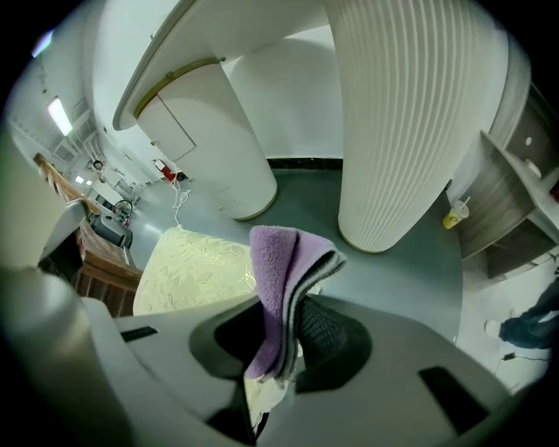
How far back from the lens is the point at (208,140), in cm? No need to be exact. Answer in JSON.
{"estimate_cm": 38}
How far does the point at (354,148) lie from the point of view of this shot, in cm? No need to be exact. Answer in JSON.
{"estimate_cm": 24}
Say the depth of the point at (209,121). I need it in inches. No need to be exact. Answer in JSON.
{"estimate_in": 13}
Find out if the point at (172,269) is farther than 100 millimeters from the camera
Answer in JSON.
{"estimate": true}
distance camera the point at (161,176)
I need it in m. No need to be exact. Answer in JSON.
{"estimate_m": 1.95}
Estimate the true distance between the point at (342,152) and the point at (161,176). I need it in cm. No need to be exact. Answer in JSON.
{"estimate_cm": 300}
